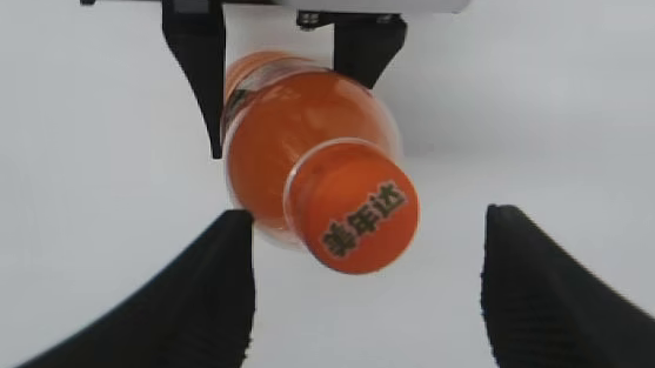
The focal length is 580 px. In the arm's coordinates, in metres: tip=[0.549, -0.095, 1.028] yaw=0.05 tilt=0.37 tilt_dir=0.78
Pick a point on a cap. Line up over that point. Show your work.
Cap: pixel (355, 214)
Going straight down, the gripper lands at: (351, 226)
Gap right in the image ≈ 0.001 m
Gap up in the image ≈ 0.002 m
Image right, in the arm's axes = (cos(yaw), sin(yaw)) = (cos(0.05), sin(0.05)) = (0.999, 0.050)
Image up, in the arm's axes = (-sin(yaw), cos(yaw)) = (-0.050, 0.999)
Move = gap right × image right + gap up × image up = 0.001 × (0.999, 0.050) + 0.002 × (-0.050, 0.999) = (0.001, 0.002) m
New position = tip + move = (0.549, -0.095) + (0.001, 0.002) = (0.550, -0.093) m
Length of the move = √(0.001² + 0.002²) = 0.002 m
Already lined up (within 0.02 m)? 0.002 < 0.02, so yes
